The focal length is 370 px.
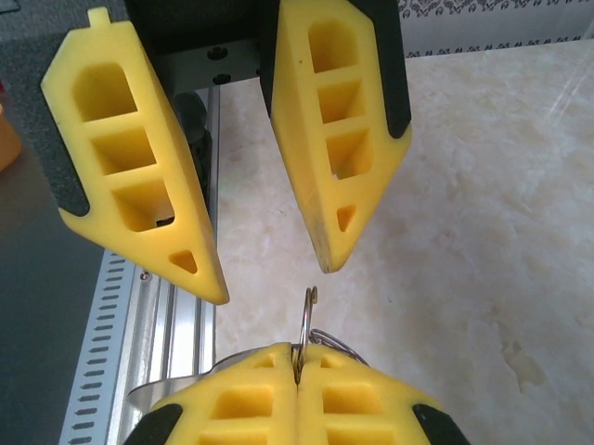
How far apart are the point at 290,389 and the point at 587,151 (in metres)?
0.58

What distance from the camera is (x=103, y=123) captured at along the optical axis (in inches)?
2.82

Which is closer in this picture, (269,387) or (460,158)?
(269,387)

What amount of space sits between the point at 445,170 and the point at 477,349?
0.23 metres

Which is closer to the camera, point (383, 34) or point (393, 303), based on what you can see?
point (383, 34)

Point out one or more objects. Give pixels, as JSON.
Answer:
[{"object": "keyring", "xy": [307, 320]}]

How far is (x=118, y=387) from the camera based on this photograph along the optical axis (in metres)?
0.33

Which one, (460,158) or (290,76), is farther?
(460,158)

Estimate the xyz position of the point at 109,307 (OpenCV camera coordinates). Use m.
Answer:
(-0.194, 0.084, 0.374)

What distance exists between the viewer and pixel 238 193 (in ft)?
1.50

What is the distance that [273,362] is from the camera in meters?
0.08

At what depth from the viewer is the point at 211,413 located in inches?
2.49

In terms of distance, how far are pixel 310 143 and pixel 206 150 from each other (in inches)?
16.72

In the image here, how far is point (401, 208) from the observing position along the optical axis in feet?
1.43

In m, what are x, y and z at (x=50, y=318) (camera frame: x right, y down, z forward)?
(-0.252, 0.094, 0.369)

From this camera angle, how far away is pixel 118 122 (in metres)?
0.07

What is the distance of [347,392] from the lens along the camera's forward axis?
71 millimetres

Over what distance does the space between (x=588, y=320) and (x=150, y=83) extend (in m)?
0.43
